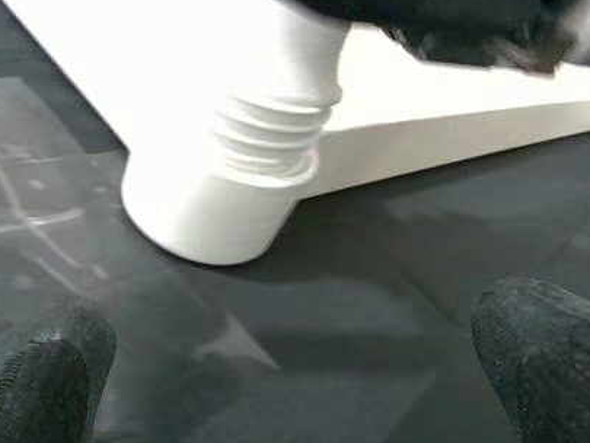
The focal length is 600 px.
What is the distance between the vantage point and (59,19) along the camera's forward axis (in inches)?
8.88

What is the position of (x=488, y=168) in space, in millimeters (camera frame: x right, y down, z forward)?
(120, -32, 378)

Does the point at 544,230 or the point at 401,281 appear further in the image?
the point at 544,230

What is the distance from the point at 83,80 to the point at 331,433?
152mm

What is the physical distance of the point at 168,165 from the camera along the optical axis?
16.8cm

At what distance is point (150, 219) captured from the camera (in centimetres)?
17.9

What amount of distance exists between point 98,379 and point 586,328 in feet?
0.23

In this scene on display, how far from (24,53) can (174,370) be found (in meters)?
0.15

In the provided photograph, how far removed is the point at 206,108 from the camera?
6.09 inches

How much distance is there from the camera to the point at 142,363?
0.15 metres

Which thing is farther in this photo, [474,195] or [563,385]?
[474,195]

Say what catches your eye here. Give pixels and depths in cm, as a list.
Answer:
- leg (246, 177): 16.5 cm

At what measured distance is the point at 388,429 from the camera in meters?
0.17

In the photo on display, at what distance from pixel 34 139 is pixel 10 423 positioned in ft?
0.50

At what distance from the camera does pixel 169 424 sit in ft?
0.47

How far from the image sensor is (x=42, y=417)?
0.07m

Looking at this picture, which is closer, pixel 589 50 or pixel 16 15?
pixel 589 50

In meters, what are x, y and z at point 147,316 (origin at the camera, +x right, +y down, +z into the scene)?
(-0.041, 0.027, 0.164)
